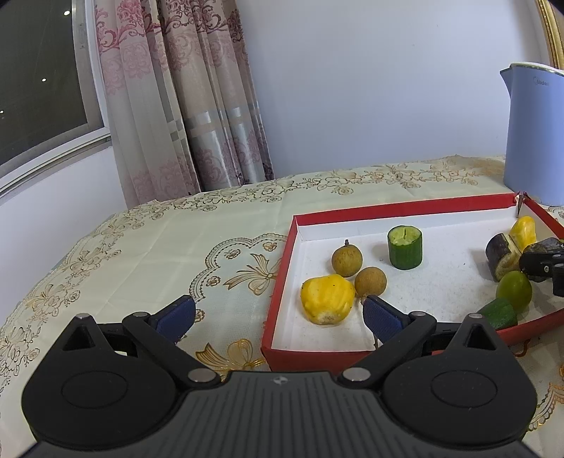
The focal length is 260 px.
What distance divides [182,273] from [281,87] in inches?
41.63

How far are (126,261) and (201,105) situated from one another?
23.97 inches

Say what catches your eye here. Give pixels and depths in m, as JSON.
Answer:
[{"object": "longan", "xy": [370, 281], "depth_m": 0.207}, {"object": "floral cloth", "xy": [141, 253], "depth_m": 0.379}, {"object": "yellow fruit", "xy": [327, 294], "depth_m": 0.199}]

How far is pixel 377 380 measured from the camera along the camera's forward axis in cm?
5.6

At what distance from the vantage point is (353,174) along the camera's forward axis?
48.6 cm

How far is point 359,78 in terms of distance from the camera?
0.909m

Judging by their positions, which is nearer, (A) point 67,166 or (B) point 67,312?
(B) point 67,312

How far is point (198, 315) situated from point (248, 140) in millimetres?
898

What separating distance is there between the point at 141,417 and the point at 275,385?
33 millimetres

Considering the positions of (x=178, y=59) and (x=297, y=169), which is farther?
(x=297, y=169)

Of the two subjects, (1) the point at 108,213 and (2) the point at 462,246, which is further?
(1) the point at 108,213

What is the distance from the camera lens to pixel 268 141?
4.093 ft

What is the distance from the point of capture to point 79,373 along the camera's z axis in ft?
0.158

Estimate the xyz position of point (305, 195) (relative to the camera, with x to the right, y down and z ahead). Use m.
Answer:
(0.042, -0.064, 0.436)

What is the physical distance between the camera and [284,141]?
120.9cm

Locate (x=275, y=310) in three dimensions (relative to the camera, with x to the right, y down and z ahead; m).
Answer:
(-0.004, 0.058, 0.194)

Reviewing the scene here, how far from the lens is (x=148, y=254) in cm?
37.3

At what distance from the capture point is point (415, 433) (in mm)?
38
